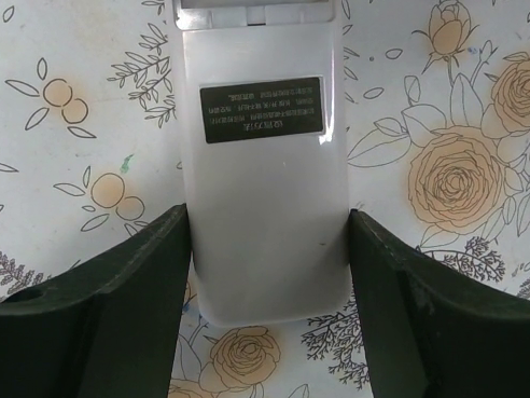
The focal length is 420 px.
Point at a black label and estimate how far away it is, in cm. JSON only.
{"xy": [269, 109], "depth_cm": 13.1}
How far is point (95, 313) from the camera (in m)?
0.068
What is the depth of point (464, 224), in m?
0.164
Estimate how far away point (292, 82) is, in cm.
13.1
